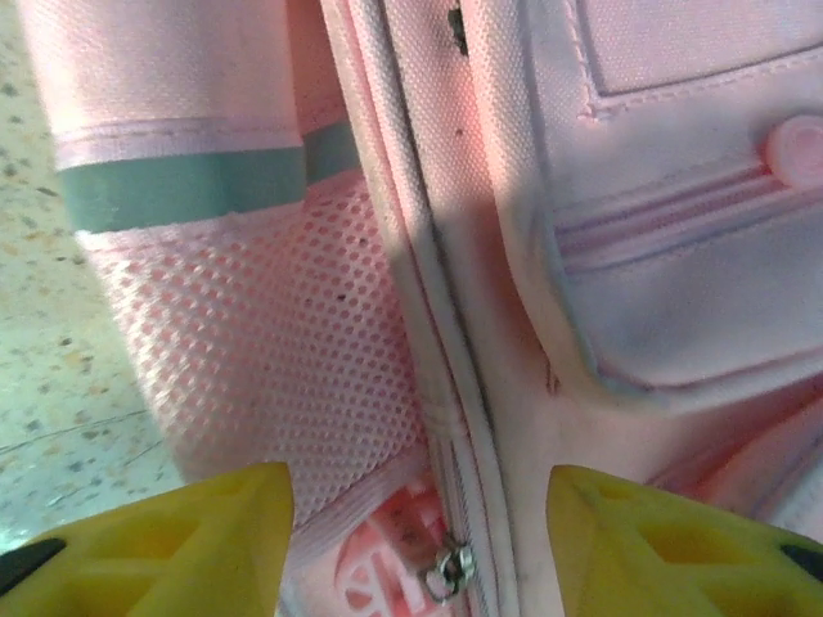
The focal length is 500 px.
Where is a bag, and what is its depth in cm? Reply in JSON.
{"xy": [481, 270], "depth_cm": 9.7}
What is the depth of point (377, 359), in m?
0.112
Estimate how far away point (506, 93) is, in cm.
8.5
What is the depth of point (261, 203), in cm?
8.9
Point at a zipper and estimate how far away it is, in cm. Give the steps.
Pixel: (598, 243)
Endpoints: (683, 192), (696, 241)
Span in pixels = sqrt((696 - 683)^2 + (241 - 192)^2) = 51 px
Real span: about 1.0 cm
Distance = focal length * real span / span in pixels = 500 * 1.0 / 51 = 9.8 cm
